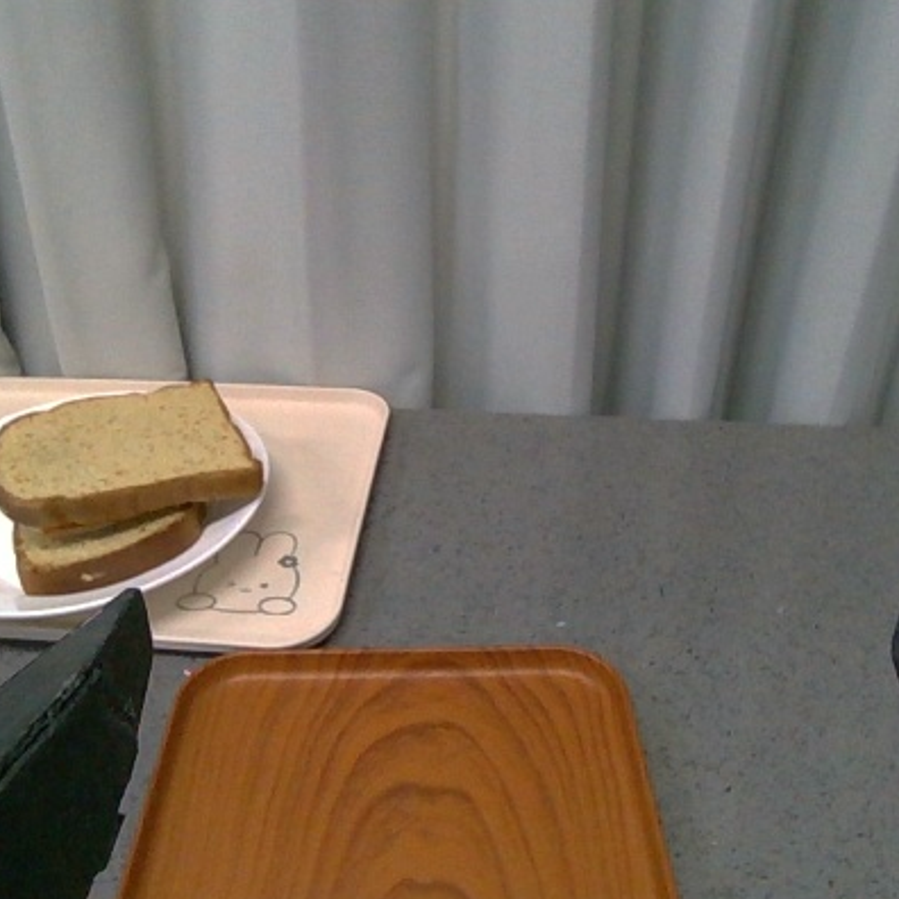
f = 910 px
Going by the hand-eye camera, the hand must shift toward the orange tray at (x=400, y=795) down.
Along the gripper's pointing direction, the orange tray at (x=400, y=795) lies ahead of the fingertips by 18.3 centimeters.
The arm's lateral step to align the jaws with the orange tray at (x=400, y=795) is 2.2 centimeters to the left.
